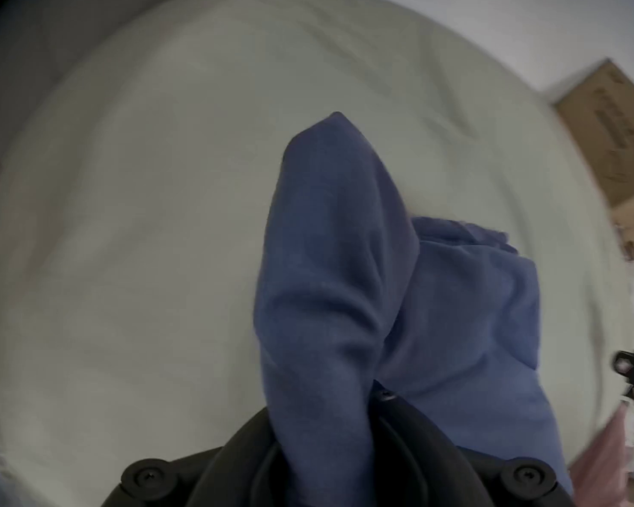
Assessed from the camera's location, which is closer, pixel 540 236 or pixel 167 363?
pixel 167 363

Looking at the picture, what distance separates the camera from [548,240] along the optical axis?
19.0 centimetres

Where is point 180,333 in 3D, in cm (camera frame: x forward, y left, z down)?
(12.3, 8.1, 4.4)

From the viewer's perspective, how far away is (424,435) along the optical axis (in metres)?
0.054

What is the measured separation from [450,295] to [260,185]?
0.146m

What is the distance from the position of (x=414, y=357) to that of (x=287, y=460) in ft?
0.346

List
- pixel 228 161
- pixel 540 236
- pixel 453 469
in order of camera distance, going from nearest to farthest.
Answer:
pixel 453 469
pixel 228 161
pixel 540 236

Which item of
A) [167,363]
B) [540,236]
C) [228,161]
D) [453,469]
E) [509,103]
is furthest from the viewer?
[509,103]

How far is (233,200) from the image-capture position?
148 mm

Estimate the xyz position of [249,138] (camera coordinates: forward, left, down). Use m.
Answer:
(0.162, 0.049, -0.084)

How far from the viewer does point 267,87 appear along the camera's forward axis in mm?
179

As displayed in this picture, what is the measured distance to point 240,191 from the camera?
0.492 ft

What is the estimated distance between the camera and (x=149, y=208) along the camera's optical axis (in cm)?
13.9

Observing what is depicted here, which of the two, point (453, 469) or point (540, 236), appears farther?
point (540, 236)

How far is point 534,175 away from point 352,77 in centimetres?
25.7

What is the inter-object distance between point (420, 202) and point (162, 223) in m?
0.176

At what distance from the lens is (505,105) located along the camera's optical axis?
282mm

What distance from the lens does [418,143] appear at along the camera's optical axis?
0.186 meters

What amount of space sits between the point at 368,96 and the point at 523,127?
0.996 ft

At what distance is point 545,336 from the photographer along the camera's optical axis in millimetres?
150

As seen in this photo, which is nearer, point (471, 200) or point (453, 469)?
point (453, 469)

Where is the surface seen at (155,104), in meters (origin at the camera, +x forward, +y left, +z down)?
(0.159, 0.141, -0.134)

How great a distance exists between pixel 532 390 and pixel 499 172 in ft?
0.719
